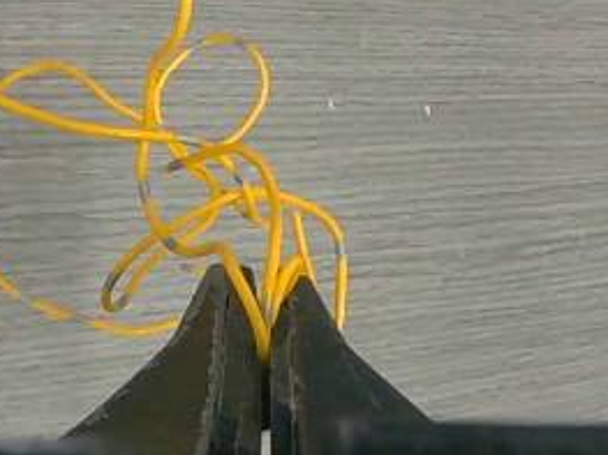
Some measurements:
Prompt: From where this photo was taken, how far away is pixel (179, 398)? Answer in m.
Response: It's 0.094 m away.

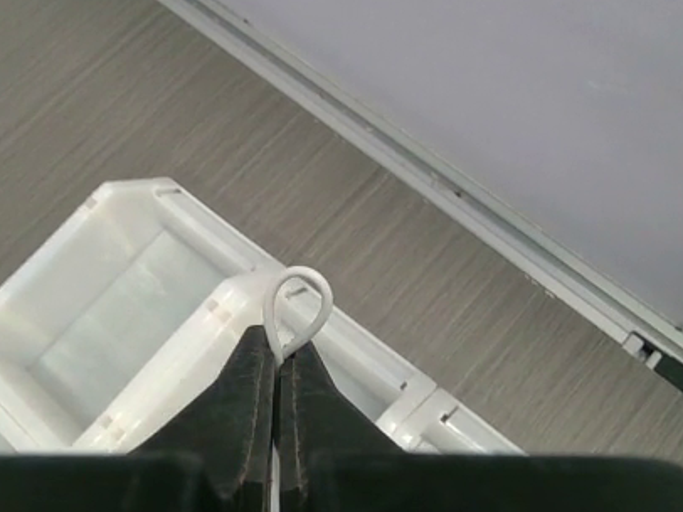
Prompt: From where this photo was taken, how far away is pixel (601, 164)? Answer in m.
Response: It's 0.418 m away.

